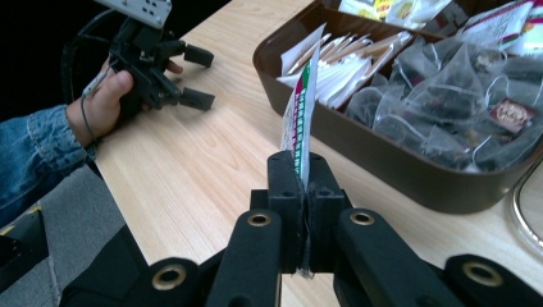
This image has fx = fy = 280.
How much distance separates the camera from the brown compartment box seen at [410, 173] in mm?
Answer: Approx. 196 mm
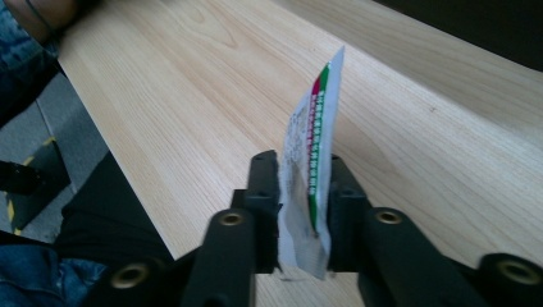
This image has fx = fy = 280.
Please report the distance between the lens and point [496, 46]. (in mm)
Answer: Approx. 139 mm
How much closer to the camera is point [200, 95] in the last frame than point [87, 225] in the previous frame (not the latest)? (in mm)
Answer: 977 mm
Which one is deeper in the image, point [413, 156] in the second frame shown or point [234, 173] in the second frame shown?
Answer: Point [234, 173] in the second frame shown
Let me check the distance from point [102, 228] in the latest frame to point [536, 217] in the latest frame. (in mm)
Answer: Approx. 346 mm
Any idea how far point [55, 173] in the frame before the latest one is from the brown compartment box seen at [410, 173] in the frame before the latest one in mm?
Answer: Approx. 400 mm
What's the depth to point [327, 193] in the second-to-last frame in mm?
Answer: Approx. 77 mm
